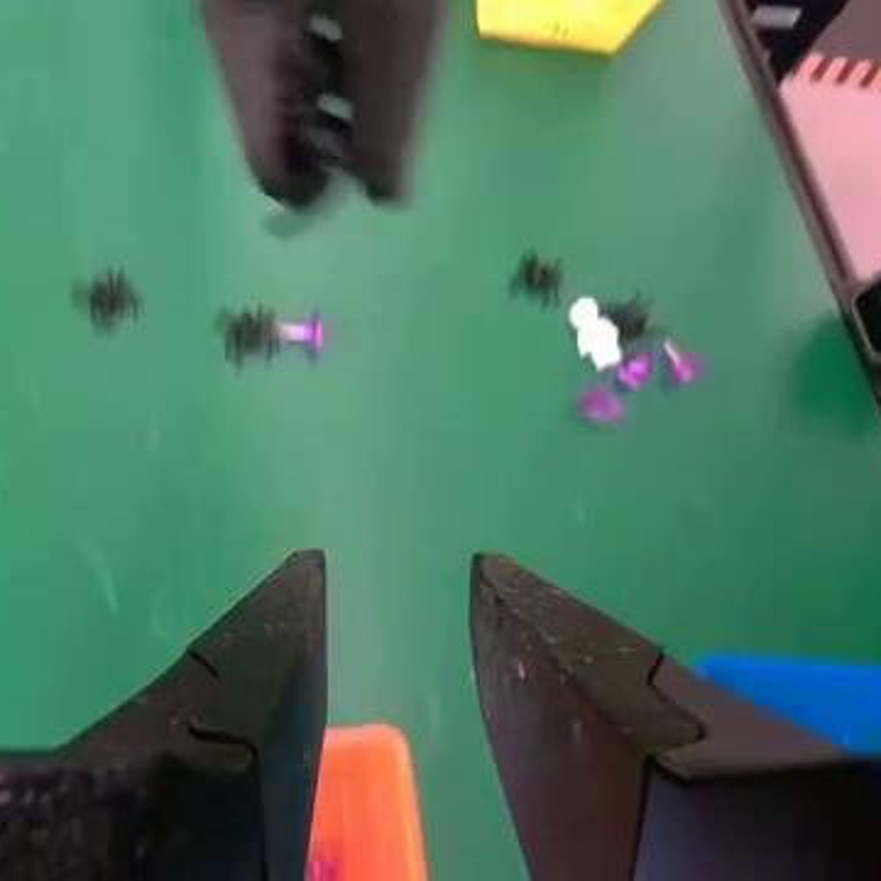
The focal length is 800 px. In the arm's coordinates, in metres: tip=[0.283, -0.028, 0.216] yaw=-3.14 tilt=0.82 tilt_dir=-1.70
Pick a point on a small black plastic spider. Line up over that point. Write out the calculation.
Small black plastic spider: at (108, 294)
Where the gripper would land: (278, 750)
Offset right in the image ≈ -0.088 m
Offset up in the image ≈ 0.199 m
Image right, in the arm's axes = (cos(yaw), sin(yaw)) = (cos(-3.14), sin(-3.14)) = (-1.000, -0.002)
Image up, in the arm's axes = (-sin(yaw), cos(yaw)) = (0.002, -1.000)
Move = offset right × image right + offset up × image up = -0.088 × (-1.000, -0.002) + 0.199 × (0.002, -1.000) = (0.088, -0.199) m
New position = tip + move = (0.283, -0.028) + (0.088, -0.199) = (0.371, -0.227) m
Length of the move = √(0.088² + (-0.199)²) = 0.218 m
Lined up before the move (within 0.02 m)? 0.218 ≥ 0.02, so no
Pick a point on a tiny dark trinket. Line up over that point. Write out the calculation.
Tiny dark trinket: at (537, 280)
Where the gripper would land: (278, 750)
Offset right in the image ≈ 0.127 m
Offset up in the image ≈ 0.232 m
Image right, in the arm's axes = (cos(yaw), sin(yaw)) = (cos(-3.14), sin(-3.14)) = (-1.000, -0.002)
Image up, in the arm's axes = (-sin(yaw), cos(yaw)) = (0.002, -1.000)
Move = offset right × image right + offset up × image up = 0.127 × (-1.000, -0.002) + 0.232 × (0.002, -1.000) = (-0.127, -0.232) m
New position = tip + move = (0.283, -0.028) + (-0.127, -0.232) = (0.156, -0.260) m
Length of the move = √((-0.127)² + (-0.232)²) = 0.264 m
Lined up before the move (within 0.02 m)? 0.264 ≥ 0.02, so no
